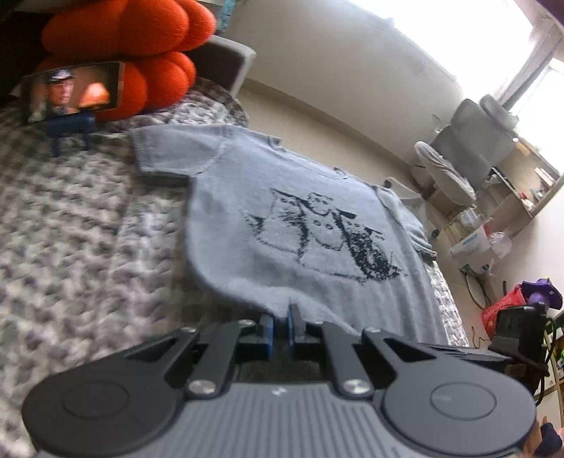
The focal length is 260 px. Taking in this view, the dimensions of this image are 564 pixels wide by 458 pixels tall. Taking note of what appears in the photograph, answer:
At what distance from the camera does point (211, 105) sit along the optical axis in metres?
0.542

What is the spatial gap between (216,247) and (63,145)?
312 mm

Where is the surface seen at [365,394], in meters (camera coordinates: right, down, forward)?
(0.023, 0.039, 0.060)

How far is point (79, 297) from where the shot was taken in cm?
20.3

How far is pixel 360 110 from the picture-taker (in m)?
2.022

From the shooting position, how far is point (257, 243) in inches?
12.84

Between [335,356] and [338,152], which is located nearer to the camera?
[335,356]

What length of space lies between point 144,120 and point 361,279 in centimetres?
45.7

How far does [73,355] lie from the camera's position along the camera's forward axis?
0.167 m

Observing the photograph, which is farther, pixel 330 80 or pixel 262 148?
pixel 330 80

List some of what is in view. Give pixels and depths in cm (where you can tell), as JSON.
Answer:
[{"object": "phone", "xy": [71, 92]}, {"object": "grey chair", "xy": [469, 141], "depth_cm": 137.5}, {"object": "light blue knitted sweater", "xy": [300, 218], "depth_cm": 39.5}, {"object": "orange knot cushion", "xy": [120, 49], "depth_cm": 29.1}, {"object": "grey patterned bedspread", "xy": [71, 229], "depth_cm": 23.6}]

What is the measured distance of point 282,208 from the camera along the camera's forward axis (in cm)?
39.1

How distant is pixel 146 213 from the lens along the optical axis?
11.14 inches

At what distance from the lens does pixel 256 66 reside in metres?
1.784

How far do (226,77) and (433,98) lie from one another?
2.184 meters

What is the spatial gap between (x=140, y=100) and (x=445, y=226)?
242.7cm

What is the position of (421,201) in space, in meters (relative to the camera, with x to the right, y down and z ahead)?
(0.976, -0.318, 1.590)

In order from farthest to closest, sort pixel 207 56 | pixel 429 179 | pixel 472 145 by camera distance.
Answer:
1. pixel 429 179
2. pixel 472 145
3. pixel 207 56
